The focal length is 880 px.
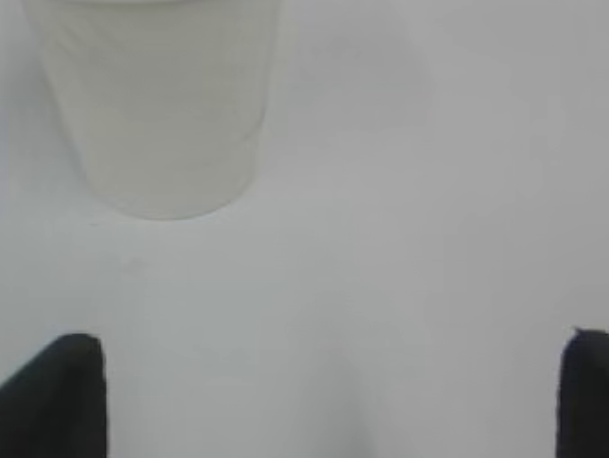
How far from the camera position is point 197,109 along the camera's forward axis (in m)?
0.21

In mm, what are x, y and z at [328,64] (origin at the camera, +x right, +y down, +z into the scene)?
(8, -55, 294)

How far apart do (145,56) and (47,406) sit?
11.5cm

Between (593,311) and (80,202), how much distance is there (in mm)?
141

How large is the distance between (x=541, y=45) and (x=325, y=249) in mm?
123

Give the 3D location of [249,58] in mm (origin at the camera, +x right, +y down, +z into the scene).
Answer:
(-13, -41, 209)

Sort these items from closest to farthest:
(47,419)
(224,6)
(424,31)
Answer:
(47,419) → (224,6) → (424,31)

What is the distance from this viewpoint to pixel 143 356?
216mm

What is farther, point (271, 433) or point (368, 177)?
point (368, 177)

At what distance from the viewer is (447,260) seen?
0.24 meters

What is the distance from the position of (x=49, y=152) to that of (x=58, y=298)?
0.178 feet

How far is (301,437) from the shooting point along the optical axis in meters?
0.20

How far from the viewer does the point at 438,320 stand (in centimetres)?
22.7

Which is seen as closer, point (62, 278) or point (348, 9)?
point (62, 278)

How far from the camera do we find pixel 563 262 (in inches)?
9.49

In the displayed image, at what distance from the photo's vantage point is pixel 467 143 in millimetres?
271

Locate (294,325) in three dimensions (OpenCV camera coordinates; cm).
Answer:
(-0.2, 2.4, 22.4)

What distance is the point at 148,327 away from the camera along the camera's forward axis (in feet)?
0.73

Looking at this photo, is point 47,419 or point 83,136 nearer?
point 47,419

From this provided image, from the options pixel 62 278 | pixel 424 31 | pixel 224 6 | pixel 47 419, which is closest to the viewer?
pixel 47 419

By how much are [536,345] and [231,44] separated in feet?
0.34

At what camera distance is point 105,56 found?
197mm

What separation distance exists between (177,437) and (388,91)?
5.36 inches
